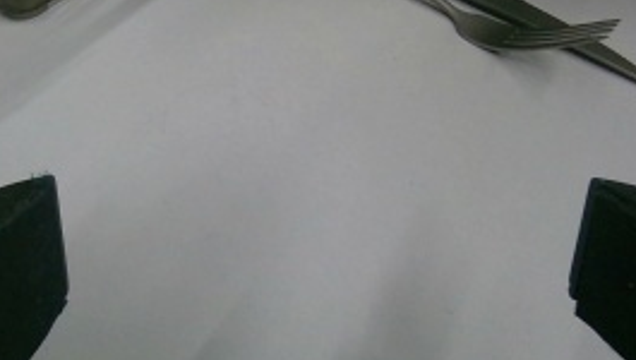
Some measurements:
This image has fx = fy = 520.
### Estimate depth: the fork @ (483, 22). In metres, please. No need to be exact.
0.24 metres

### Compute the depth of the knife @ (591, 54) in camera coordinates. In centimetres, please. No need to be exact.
24 centimetres

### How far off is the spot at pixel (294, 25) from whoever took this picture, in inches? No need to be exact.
9 inches

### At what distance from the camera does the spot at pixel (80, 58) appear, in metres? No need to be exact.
0.20 metres

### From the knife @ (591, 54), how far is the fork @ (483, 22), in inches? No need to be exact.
2 inches

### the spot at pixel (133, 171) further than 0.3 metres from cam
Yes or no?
no

